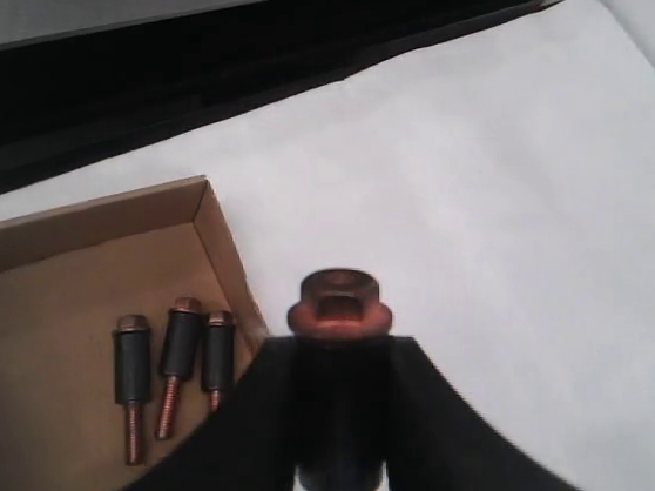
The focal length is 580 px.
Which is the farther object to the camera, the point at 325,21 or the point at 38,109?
the point at 325,21

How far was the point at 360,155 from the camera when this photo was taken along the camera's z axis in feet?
1.439

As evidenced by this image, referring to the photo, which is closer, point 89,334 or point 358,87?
point 89,334

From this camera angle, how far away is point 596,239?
49.2cm

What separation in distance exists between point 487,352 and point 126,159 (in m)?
0.277

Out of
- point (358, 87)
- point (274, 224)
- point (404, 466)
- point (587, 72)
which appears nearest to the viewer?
point (404, 466)

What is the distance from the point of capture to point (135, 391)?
29.8cm

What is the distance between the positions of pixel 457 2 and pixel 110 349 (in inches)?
16.84

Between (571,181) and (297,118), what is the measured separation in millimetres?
252

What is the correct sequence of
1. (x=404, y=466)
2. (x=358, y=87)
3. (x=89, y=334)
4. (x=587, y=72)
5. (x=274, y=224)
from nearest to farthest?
(x=404, y=466) < (x=89, y=334) < (x=274, y=224) < (x=358, y=87) < (x=587, y=72)

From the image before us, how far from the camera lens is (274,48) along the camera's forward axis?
411 millimetres

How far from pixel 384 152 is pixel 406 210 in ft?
0.167

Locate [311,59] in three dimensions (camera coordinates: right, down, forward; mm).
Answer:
(-12, -146, 450)

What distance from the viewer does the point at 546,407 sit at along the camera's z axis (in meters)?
0.413

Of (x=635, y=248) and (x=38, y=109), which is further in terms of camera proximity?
(x=635, y=248)

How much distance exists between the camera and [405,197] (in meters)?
0.439

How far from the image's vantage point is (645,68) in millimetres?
617

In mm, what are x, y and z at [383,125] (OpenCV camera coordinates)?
(44, -96, 458)

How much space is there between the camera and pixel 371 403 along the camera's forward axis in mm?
104

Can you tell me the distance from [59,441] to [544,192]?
40.1 cm

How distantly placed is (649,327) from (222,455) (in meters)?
0.482

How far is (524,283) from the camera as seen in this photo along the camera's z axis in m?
0.448

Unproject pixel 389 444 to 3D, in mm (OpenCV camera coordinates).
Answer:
(11, 37, 108)
